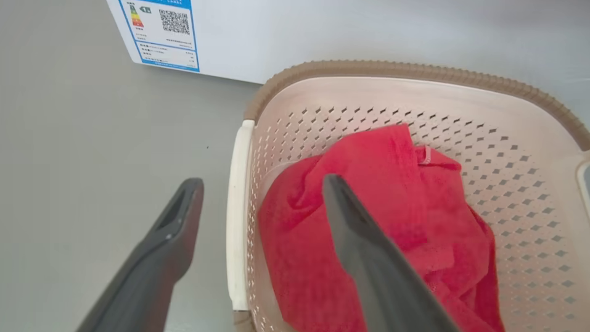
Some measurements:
Checking the point at (335, 139) against the point at (483, 95), the one with less depth is the point at (483, 95).
The depth of the point at (58, 60) is 377 millimeters.
The 3D distance between the point at (20, 224) and the point at (58, 60) comes to 223 millimeters.
Checking the point at (20, 224) against the point at (283, 91), the farther from the camera turns out to be the point at (20, 224).
Seen from the camera, the point at (582, 230) lies at a depth of 253 millimeters.
The distance from the camera to the point at (347, 313) is 247 millimeters.
